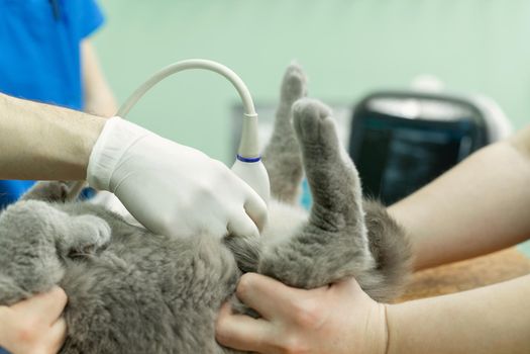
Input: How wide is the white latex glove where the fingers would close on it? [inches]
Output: 3.3 inches.
